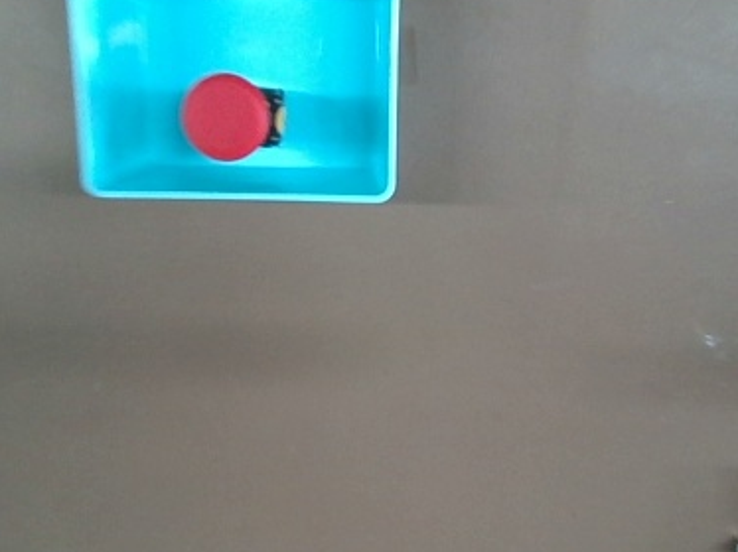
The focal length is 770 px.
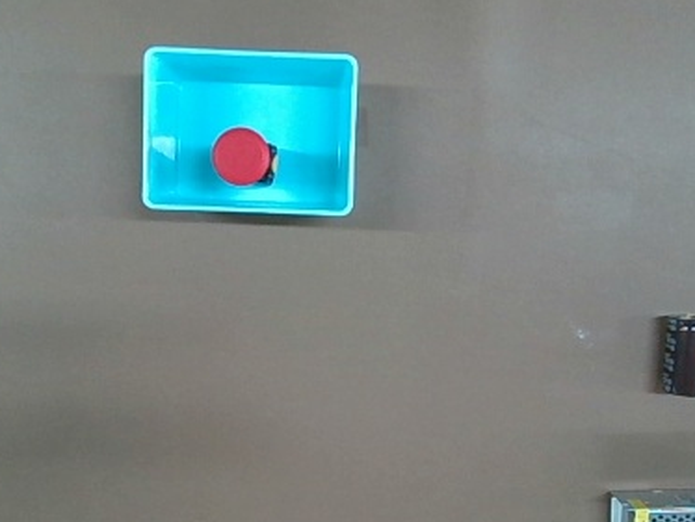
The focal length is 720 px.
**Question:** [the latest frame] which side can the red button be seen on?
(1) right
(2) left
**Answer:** 2

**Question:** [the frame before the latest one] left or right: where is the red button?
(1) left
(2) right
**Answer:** 1

